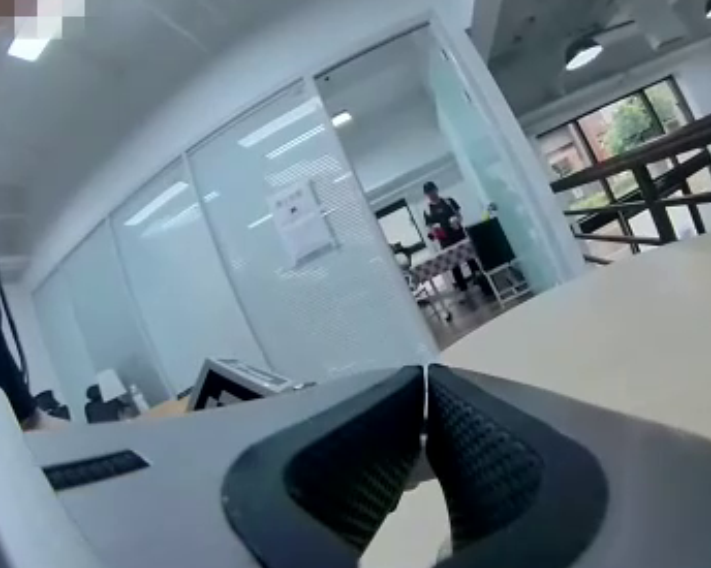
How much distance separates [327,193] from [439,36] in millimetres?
1261

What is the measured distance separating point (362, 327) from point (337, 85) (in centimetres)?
172.8

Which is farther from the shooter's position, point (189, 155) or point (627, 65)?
point (627, 65)

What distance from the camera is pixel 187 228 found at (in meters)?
2.271

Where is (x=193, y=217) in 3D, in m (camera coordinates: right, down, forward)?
(-1.207, -0.434, 2.239)

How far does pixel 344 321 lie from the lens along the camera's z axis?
2078mm

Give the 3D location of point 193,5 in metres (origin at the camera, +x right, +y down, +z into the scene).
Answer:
(-1.509, -2.148, 1.891)

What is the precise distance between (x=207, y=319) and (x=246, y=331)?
349 millimetres

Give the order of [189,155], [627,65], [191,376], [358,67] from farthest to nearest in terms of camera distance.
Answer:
[627,65]
[191,376]
[189,155]
[358,67]

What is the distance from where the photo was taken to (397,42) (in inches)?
65.43

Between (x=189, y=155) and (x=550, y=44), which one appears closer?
(x=189, y=155)

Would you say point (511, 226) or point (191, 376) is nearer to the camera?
point (511, 226)

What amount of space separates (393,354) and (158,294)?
1.898 metres

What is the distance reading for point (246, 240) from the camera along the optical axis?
2147 millimetres

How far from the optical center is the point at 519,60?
3.358 m

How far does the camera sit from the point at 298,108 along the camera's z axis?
1.875 m

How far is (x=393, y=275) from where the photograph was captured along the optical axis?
6.328 feet

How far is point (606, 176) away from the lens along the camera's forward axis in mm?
1051

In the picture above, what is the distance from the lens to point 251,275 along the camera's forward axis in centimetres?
218.6

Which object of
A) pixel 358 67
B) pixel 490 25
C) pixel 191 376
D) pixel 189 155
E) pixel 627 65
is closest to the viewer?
pixel 490 25

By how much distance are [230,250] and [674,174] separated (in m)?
6.946

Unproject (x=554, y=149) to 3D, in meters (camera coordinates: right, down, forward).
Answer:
(3.293, -2.147, 4.144)

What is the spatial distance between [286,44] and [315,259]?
4.983 ft
